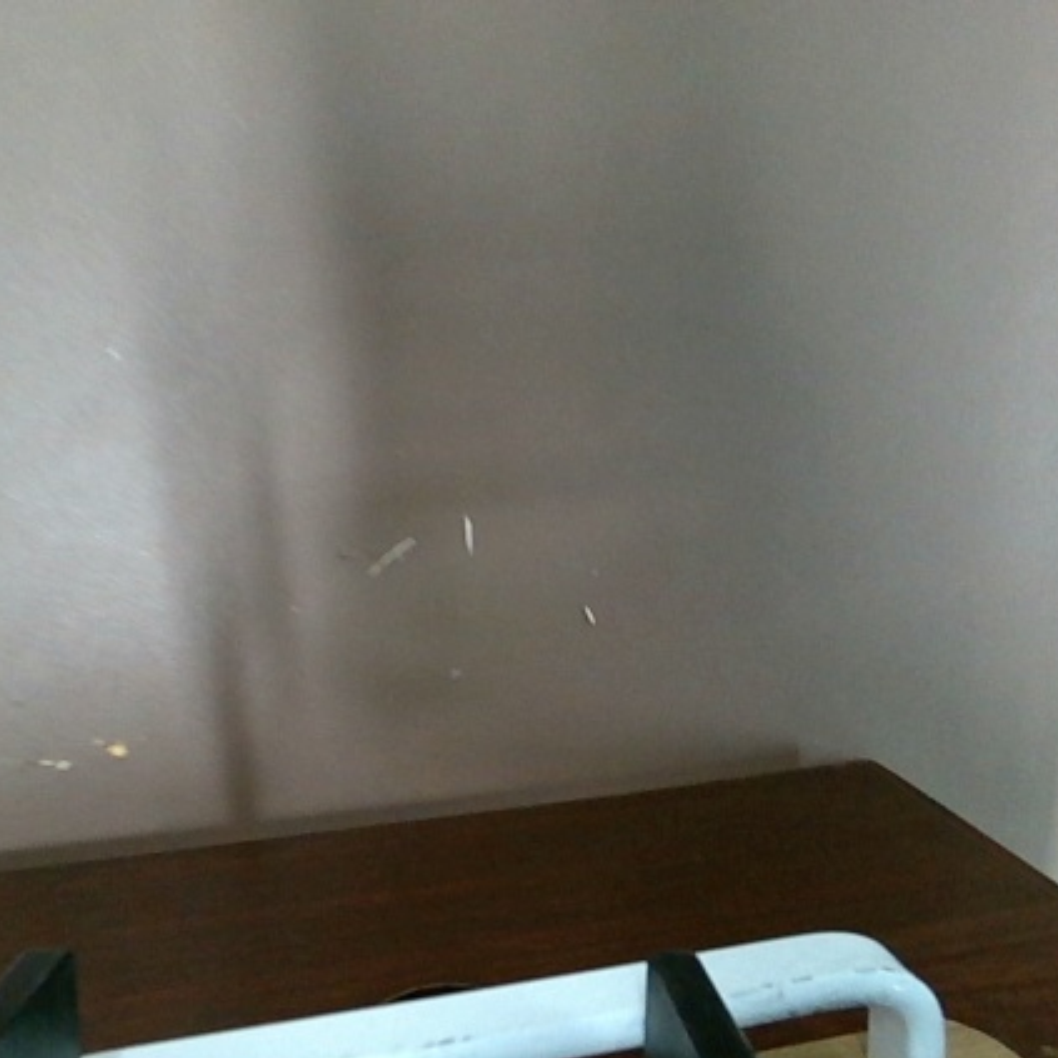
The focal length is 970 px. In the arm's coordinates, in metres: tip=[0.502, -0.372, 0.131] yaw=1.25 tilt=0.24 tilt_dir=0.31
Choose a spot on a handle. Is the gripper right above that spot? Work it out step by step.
Handle: pixel (491, 1026)
Spot straight below the gripper: (322, 690)
Offset right in the image ≈ 0.023 m
Offset up in the image ≈ -0.011 m
Image right, in the arm's axes = (cos(yaw), sin(yaw)) = (cos(1.25), sin(1.25)) = (0.315, 0.949)
Image up, in the arm's axes = (-sin(yaw), cos(yaw)) = (-0.949, 0.315)
Move = offset right × image right + offset up × image up = 0.023 × (0.315, 0.949) + (-0.011) × (-0.949, 0.315) = (0.018, 0.018) m
New position = tip + move = (0.502, -0.372) + (0.018, 0.018) = (0.520, -0.354) m
Length of the move = √(0.018² + 0.018²) = 0.025 m
Lined up (within 0.02 m)? 0.025 ≥ 0.02, so no
